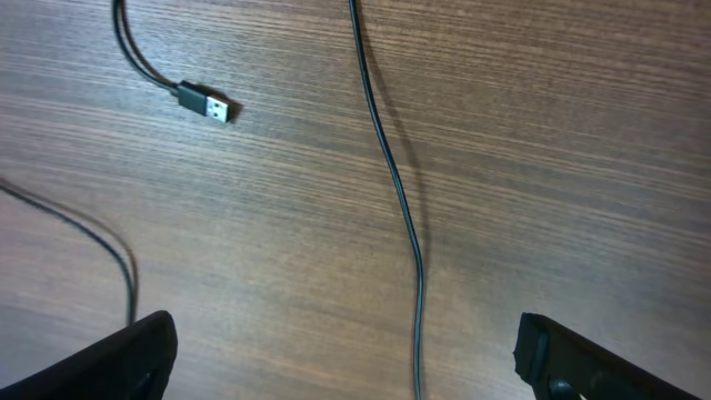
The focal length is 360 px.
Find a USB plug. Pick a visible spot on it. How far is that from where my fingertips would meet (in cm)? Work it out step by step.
Where the fingertips would meet: pixel (351, 331), depth ≈ 9.5 cm
USB plug: pixel (198, 99), depth ≈ 19.7 cm
Forward = object depth − fingertip depth = 19.7 − 9.5 = 10.2 cm
Right of the fingertips ≈ -8.4 cm
Down from the fingertips ≈ -9.0 cm
Total distance = √(forward² + right² + down²) = √(10.2² + (-8.4)² + (-9.0)²) = 16.0 cm
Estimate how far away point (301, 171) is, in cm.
20.6
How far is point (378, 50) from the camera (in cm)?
18.6
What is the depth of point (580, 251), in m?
0.191
